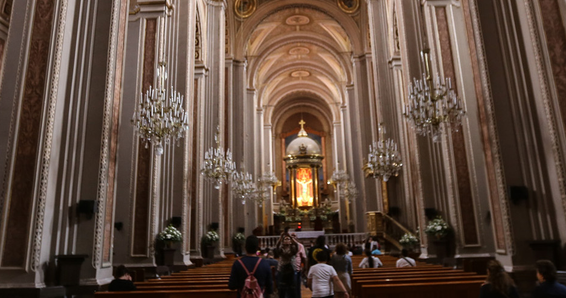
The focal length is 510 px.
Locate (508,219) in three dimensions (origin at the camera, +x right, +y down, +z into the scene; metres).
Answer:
(3.02, 0.92, 6.94)

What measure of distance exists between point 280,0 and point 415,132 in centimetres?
1644

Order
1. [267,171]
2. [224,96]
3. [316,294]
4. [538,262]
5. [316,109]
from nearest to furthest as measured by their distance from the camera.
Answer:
1. [538,262]
2. [316,294]
3. [224,96]
4. [267,171]
5. [316,109]

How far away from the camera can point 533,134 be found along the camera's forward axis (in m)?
6.85

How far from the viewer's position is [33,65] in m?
6.84

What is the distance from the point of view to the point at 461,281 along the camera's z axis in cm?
652

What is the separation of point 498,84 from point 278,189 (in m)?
34.1

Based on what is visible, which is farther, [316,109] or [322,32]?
[316,109]

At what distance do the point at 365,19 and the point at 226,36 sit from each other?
6.83 m

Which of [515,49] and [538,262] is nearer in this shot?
[538,262]

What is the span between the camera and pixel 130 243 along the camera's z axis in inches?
425

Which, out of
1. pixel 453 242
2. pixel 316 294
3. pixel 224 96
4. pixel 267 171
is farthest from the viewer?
pixel 267 171

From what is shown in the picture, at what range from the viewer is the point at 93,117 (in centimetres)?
727

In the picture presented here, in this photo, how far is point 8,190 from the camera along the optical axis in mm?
6482

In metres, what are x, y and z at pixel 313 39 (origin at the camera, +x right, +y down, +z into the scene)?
(1.87, -6.64, 30.35)

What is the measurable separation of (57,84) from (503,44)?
6224 mm

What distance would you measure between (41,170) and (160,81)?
388 centimetres

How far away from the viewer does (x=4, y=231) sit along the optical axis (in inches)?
251

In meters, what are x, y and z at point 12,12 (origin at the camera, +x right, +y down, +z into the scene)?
(-3.85, -1.95, 7.14)

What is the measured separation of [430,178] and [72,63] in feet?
28.3

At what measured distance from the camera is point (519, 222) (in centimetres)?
691

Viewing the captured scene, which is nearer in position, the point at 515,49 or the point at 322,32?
the point at 515,49

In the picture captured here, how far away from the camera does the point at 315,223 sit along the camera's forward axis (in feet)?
105
